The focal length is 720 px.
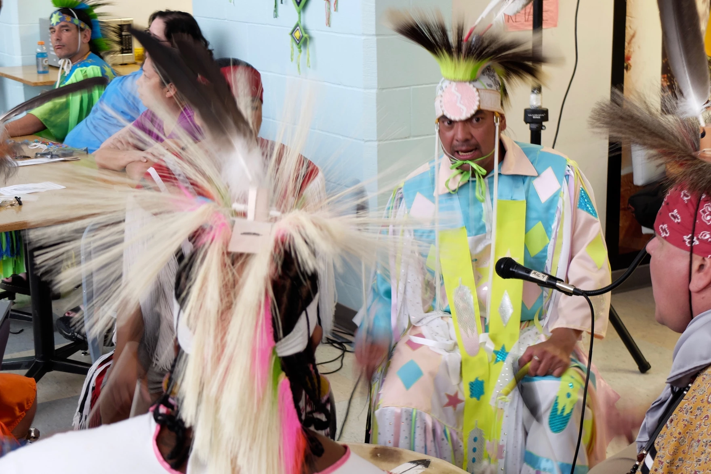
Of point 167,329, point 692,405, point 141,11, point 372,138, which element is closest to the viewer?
point 692,405

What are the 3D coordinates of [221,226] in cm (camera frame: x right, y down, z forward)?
(-17, -1, 92)

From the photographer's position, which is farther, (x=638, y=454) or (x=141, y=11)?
(x=141, y=11)

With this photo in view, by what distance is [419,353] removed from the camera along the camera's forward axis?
2025 mm

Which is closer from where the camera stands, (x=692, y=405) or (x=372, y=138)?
(x=692, y=405)

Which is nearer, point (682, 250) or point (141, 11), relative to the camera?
point (682, 250)

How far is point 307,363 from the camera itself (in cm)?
100

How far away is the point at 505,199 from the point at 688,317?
83cm

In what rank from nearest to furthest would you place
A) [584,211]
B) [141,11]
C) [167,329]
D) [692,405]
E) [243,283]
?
[243,283], [692,405], [167,329], [584,211], [141,11]

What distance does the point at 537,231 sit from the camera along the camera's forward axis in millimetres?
2096

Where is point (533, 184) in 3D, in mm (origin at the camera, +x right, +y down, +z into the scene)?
(521, -153, 2111)

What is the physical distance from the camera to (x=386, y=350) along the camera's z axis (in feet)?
6.86

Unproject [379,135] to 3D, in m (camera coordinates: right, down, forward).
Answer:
(0.10, -0.44, 3.15)

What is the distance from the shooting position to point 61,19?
4375 millimetres

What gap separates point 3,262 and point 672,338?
3216mm

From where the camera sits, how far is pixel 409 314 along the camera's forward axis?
7.12 feet

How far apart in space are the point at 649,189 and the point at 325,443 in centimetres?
86

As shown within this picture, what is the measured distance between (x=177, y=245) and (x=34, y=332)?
8.39 feet

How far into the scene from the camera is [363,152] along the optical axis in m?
3.23

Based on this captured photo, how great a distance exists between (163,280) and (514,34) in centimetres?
264

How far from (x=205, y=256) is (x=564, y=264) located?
4.52 ft

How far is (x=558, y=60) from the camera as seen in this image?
6.83 ft

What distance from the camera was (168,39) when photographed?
10.5 feet
